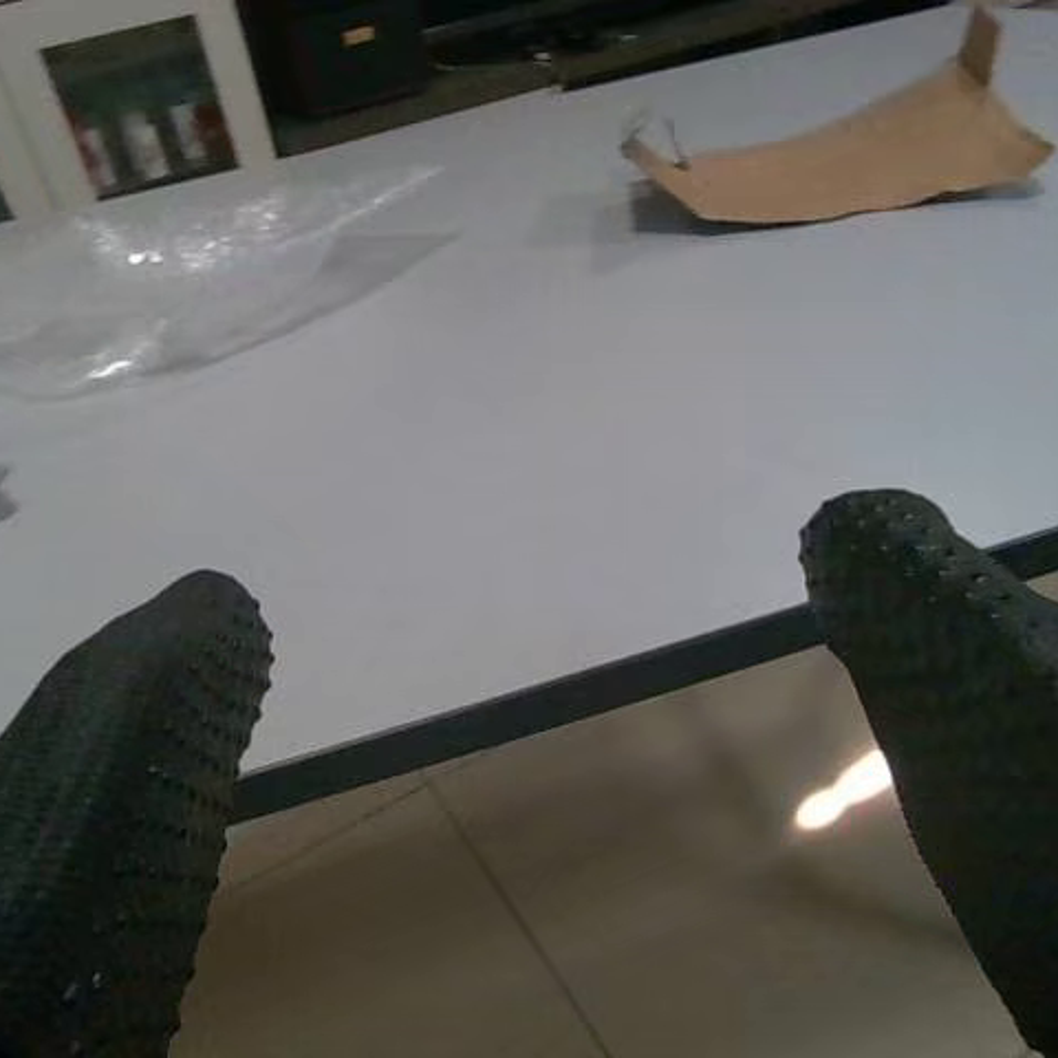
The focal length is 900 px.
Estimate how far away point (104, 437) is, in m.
0.359
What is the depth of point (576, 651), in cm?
22.8
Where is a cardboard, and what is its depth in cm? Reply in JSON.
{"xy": [940, 137], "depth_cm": 44.2}
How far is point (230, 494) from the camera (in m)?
0.307
